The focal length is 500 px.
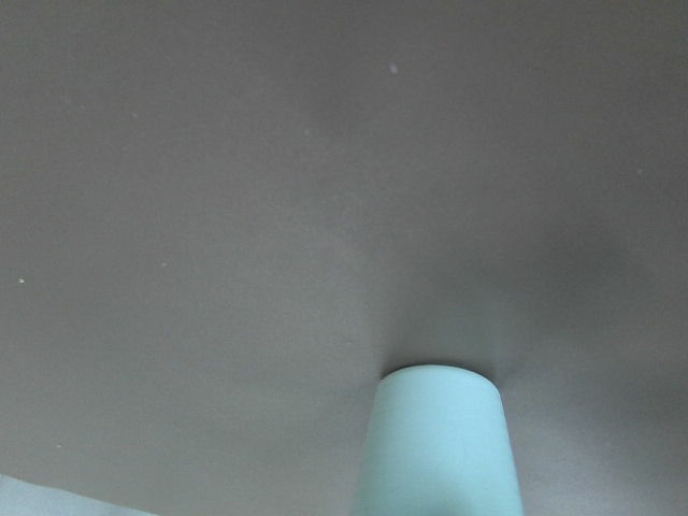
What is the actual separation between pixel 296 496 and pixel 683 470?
328 mm

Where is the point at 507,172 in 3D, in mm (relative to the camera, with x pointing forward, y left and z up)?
(132, -43, 23)

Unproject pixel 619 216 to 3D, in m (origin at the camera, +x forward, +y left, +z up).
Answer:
(0.140, -0.077, 0.012)

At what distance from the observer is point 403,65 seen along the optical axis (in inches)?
4.39

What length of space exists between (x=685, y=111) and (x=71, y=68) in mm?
145

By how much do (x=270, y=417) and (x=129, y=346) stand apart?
102mm

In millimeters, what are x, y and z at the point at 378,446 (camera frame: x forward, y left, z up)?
(203, -14, -76)

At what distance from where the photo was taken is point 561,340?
0.642 feet

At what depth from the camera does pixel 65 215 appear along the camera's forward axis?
0.170 meters

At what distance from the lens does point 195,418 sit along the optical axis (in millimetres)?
328

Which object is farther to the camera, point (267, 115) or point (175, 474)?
point (175, 474)

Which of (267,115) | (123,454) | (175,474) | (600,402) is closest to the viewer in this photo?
(267,115)

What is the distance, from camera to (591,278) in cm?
16.3

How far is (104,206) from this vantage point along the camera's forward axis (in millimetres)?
164

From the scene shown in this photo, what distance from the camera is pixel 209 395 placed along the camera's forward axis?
0.290 m

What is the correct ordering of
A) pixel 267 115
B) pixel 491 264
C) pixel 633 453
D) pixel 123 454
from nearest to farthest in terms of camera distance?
pixel 267 115, pixel 491 264, pixel 633 453, pixel 123 454

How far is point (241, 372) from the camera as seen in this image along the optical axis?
258mm

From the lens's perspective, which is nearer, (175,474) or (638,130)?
(638,130)

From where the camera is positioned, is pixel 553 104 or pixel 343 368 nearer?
pixel 553 104

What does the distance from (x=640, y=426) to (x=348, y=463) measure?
0.659 ft

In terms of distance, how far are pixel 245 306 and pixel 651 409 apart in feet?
0.641

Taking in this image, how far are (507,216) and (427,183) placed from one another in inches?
1.05

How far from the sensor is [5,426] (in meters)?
0.404
